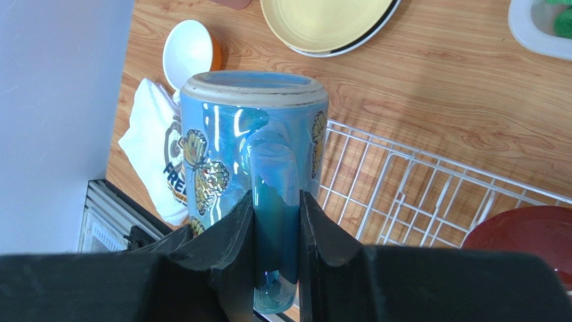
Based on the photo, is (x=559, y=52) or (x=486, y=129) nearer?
(x=559, y=52)

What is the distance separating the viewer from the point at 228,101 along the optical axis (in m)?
0.137

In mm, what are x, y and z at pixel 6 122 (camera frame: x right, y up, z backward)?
(-569, 78, -593)

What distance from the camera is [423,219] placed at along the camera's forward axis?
0.386m

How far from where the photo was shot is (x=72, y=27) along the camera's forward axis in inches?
24.34

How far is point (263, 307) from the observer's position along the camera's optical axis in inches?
5.09

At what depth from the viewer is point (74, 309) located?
0.030 m

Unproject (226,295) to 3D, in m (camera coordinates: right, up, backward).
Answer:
(-0.014, -0.032, -0.070)

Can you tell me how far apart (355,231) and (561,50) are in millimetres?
292

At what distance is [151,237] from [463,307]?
0.721 m

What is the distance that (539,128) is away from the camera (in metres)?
0.325

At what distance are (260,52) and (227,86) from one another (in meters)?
0.375

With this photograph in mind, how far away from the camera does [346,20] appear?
40.3cm

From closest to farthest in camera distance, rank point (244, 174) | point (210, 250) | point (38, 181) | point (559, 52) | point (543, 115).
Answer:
point (210, 250), point (244, 174), point (559, 52), point (543, 115), point (38, 181)

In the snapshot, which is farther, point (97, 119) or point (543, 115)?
point (97, 119)

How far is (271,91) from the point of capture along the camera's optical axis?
0.467 ft

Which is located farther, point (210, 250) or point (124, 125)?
point (124, 125)

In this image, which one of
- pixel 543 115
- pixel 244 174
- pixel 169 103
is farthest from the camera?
pixel 169 103

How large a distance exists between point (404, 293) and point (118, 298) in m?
0.030

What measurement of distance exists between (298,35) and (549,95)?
303 mm

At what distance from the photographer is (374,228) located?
1.372 feet

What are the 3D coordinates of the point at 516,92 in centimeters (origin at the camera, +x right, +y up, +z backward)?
(24.9, 7.5, -33.2)

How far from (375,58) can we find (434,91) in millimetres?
86
